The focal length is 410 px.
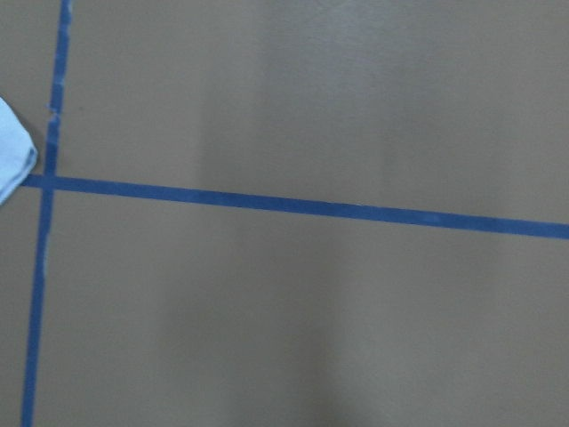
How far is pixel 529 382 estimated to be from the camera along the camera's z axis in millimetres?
276

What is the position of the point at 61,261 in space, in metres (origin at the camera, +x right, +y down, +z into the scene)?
(-0.167, 0.037, 0.306)

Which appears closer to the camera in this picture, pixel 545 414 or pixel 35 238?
pixel 545 414

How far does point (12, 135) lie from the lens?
309mm

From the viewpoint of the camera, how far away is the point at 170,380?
297 millimetres

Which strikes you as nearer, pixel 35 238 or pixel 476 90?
pixel 476 90

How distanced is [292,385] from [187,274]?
0.109 m

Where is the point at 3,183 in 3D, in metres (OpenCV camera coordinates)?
(-0.213, -0.021, 0.309)

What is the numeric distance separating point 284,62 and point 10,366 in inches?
11.96

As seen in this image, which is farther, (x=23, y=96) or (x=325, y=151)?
(x=23, y=96)

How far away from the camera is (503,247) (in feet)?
0.915

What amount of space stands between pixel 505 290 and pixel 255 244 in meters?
0.174

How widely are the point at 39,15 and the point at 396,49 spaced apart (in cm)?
26.9

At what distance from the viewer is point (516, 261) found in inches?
10.95

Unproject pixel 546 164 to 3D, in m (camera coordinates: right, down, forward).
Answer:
(0.176, -0.033, 0.278)

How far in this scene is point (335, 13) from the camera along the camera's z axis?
11.49 inches

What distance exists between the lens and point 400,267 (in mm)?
285

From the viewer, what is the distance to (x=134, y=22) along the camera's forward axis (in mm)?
305

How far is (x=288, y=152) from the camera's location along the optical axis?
29.3 cm

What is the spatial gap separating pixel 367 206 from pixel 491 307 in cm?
10.7

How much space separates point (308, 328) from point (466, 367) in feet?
0.360
